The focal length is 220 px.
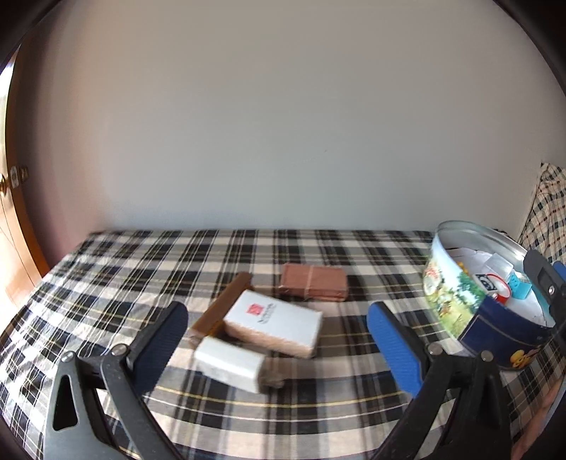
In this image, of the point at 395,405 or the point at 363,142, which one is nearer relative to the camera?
the point at 395,405

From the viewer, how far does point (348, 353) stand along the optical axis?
165 mm

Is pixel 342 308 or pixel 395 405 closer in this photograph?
pixel 395 405

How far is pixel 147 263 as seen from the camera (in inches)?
10.99

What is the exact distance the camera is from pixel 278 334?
158mm

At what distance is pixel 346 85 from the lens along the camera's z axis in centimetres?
27.3

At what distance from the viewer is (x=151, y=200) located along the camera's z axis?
36.0 centimetres

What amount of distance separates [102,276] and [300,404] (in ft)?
1.003

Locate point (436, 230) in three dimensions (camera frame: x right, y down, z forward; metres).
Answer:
(0.213, -0.015, 0.232)

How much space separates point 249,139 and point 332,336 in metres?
0.303

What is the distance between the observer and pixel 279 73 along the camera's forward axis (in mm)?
267

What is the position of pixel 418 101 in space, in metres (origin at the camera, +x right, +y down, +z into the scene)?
(0.259, -0.256, 0.271)

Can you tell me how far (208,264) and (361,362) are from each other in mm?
221

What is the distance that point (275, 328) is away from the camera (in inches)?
6.41

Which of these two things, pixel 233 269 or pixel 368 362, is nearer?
pixel 368 362

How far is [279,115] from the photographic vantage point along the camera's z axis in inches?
11.89

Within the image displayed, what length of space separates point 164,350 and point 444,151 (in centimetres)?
50.3

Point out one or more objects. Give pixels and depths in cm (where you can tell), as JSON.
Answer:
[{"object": "red logo", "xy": [255, 309], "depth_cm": 17.8}, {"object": "wooden door", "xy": [14, 226]}, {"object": "plaid cloth", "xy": [318, 410], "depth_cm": 12.0}, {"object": "small white block", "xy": [230, 363], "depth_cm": 12.3}, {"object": "brown bar", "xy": [221, 306], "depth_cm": 18.2}, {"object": "brown packet", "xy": [313, 287], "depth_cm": 22.1}]
